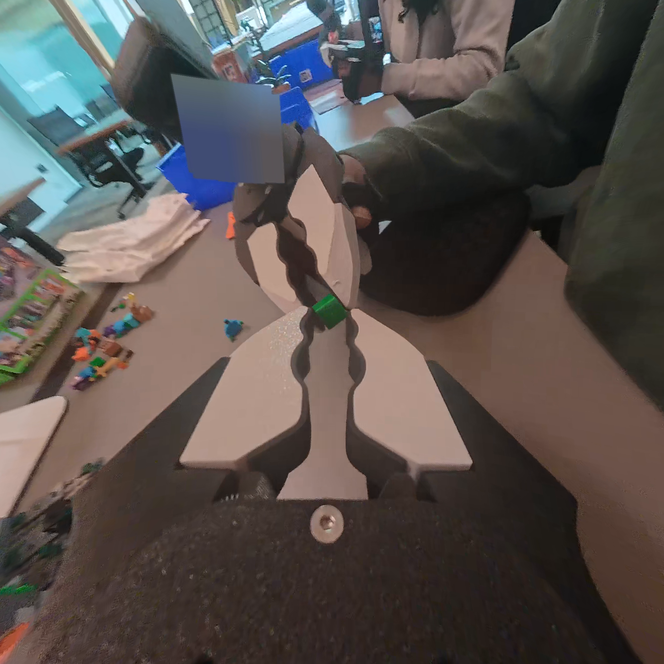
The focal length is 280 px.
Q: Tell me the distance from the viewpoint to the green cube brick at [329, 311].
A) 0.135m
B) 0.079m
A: A
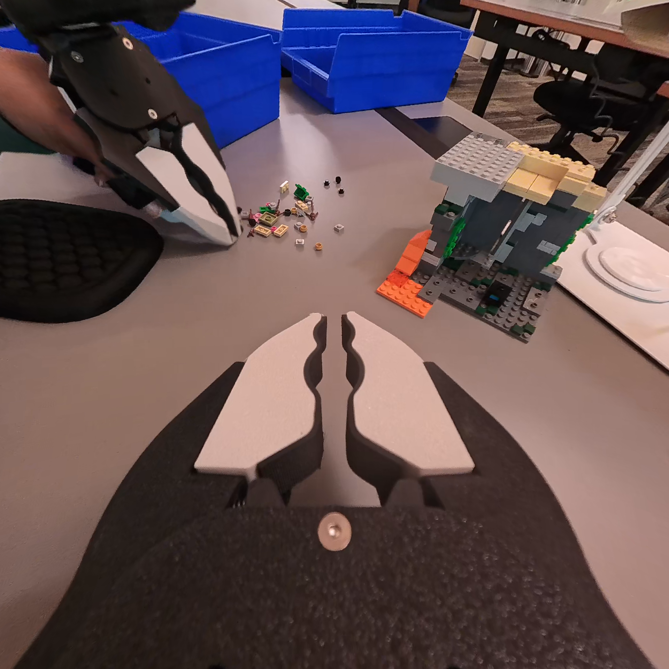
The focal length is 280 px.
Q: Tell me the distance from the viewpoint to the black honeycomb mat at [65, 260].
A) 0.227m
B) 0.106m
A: A
